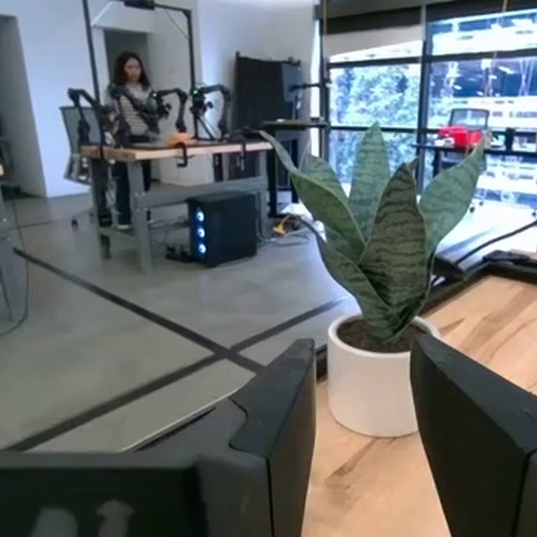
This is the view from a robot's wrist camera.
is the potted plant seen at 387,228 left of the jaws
no

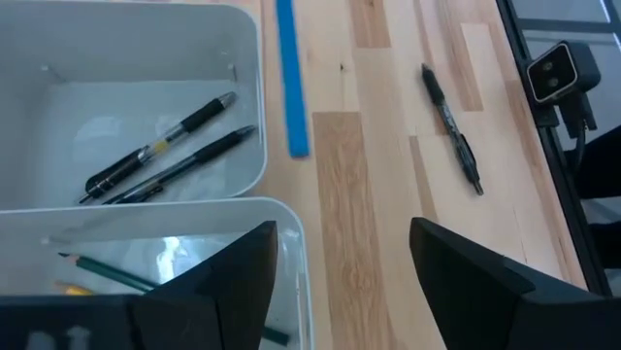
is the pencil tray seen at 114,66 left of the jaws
yes

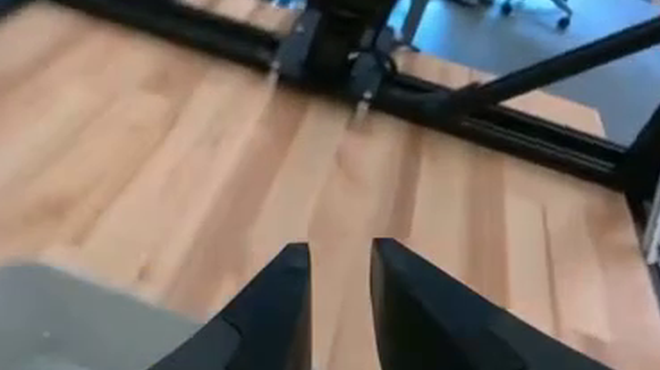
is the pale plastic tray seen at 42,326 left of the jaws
yes

